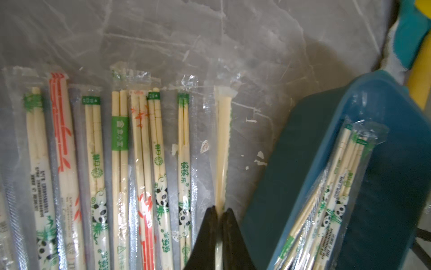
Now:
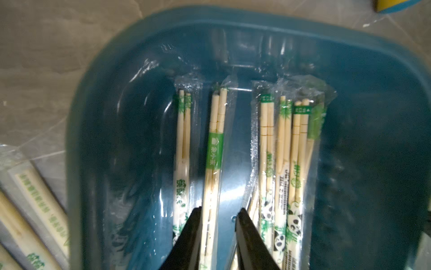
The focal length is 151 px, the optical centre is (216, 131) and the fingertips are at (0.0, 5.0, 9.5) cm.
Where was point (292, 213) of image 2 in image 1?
[339, 203]
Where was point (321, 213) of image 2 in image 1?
[357, 213]
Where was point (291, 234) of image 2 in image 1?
[336, 217]
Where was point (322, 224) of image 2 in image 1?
[356, 221]
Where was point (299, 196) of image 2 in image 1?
[347, 193]
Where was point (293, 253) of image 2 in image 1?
[333, 231]
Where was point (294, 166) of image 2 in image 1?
[348, 173]
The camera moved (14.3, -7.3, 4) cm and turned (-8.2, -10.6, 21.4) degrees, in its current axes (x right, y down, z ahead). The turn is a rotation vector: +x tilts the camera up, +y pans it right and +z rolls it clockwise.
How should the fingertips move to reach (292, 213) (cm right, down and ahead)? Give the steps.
Same point in image 1: (339, 203)
Lens distortion: small
With the camera's turn undone = (339, 203) rotated by (8.2, 10.6, -21.4) degrees = (406, 128)
Disparity in x = 406 - 292 = 114 px
Pixels from centre = 406 - 216 = 190 px
Depth = (focal length * move right - pixels from centre * move ahead) / disparity = (151 * 14.3 - 190 * 4) / 114 = (2159.3 - 760) / 114 = 1399.3 / 114 = 12.3 cm
Right of the camera ~ 6.2 cm
Down from the camera ~ 6.3 cm
Offset = (right, down, depth) - fingertips = (6.2, 6.3, 12.3) - (0.0, 5.0, 9.5) = (6.2, 1.3, 2.8) cm
Would closing now pinch that exact spot? no
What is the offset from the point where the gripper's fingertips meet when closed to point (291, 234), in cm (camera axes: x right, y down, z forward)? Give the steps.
Same point in image 1: (336, 217)
Lens distortion: small
With the camera's turn undone = (336, 217) rotated by (8.2, 10.6, -21.4) degrees = (406, 144)
Disparity in x = 406 - 291 = 115 px
Pixels from centre = 406 - 216 = 190 px
Depth = (focal length * move right - pixels from centre * move ahead) / disparity = (151 * 14.3 - 190 * 4) / 115 = (2159.3 - 760) / 115 = 1399.3 / 115 = 12.2 cm
Right of the camera ~ 6.1 cm
Down from the camera ~ 7.8 cm
Offset = (right, down, depth) - fingertips = (6.1, 7.8, 12.2) - (0.0, 5.0, 9.5) = (6.1, 2.8, 2.7) cm
Would closing now pinch that exact spot? no
